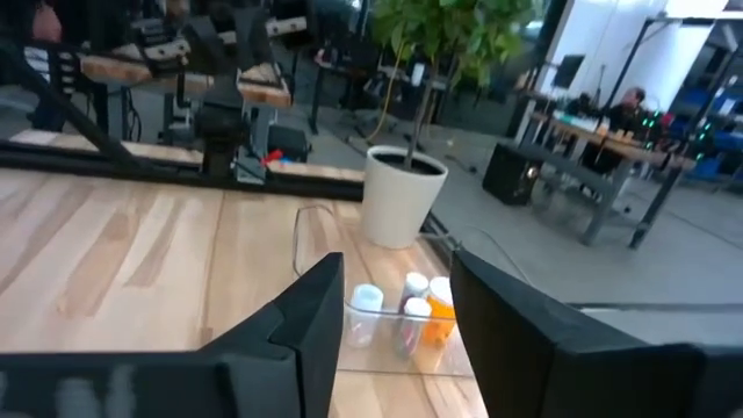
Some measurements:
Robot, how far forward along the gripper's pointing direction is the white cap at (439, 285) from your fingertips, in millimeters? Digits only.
272
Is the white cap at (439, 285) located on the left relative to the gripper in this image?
No
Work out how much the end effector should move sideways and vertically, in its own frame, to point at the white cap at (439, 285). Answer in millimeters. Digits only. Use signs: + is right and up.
[69, -177]
